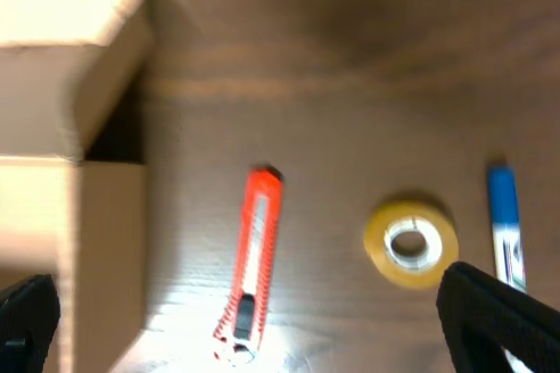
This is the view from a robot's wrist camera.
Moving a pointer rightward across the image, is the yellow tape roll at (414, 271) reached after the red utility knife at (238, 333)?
Yes.

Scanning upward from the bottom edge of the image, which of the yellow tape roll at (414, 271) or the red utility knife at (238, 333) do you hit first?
The red utility knife.

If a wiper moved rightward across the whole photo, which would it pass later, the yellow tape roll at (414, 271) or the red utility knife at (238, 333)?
The yellow tape roll.

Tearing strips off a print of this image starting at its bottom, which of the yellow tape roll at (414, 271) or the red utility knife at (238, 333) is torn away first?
The red utility knife.

